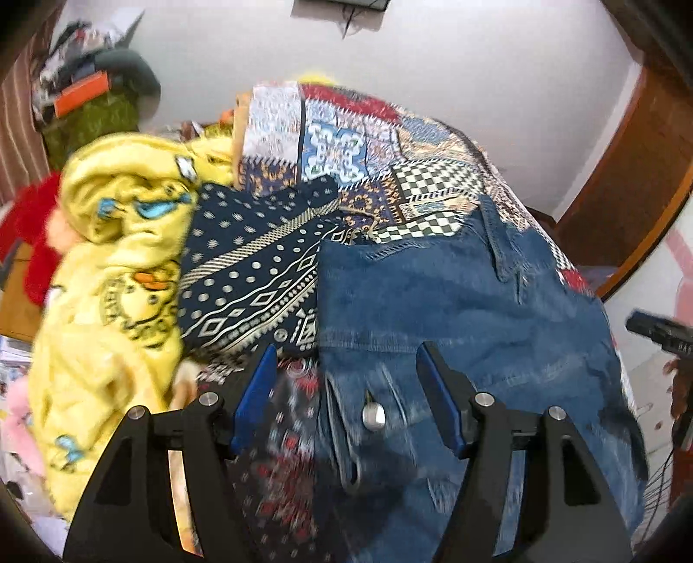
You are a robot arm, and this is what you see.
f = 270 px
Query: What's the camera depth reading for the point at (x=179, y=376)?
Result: 0.207 m
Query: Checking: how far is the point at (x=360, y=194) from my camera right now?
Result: 0.438 m
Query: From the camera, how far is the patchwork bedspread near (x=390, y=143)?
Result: 0.513 m
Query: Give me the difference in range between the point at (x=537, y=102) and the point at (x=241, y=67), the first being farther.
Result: 0.141 m
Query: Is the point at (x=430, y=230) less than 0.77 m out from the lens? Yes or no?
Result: yes
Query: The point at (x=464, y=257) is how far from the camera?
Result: 0.294 m
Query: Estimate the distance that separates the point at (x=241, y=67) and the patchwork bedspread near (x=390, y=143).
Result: 1.035 m
